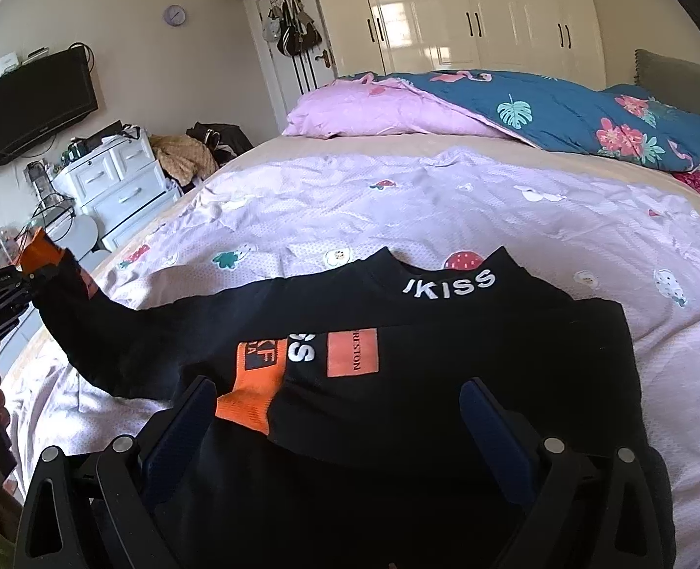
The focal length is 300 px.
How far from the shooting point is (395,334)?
250 mm

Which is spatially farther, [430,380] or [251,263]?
[251,263]

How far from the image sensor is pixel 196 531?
12.5 centimetres

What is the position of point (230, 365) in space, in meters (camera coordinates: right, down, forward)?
(-0.109, 0.073, 0.252)

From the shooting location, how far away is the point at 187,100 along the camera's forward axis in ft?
5.99

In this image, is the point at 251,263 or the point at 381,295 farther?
the point at 251,263

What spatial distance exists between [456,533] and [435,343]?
14.8 cm

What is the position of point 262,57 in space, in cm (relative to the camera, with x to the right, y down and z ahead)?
(-93.7, -254.6, 255.0)

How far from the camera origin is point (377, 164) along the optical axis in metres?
0.59

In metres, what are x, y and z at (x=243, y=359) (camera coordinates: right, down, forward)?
(-0.095, 0.067, 0.252)

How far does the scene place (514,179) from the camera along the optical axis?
0.46 metres

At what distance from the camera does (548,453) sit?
59 millimetres

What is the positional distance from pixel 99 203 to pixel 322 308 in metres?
1.48

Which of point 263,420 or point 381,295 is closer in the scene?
point 263,420

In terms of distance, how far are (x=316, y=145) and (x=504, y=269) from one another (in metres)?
0.94

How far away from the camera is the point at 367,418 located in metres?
0.19

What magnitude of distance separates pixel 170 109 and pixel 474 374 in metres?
2.50

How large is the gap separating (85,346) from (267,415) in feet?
0.70

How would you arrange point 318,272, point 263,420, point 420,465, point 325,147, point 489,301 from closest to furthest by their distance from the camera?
point 420,465
point 263,420
point 489,301
point 318,272
point 325,147

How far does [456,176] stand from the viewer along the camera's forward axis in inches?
20.41

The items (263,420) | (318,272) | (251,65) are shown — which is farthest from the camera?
(251,65)

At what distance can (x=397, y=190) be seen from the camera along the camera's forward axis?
19.47 inches

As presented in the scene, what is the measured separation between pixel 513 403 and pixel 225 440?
8.23 inches
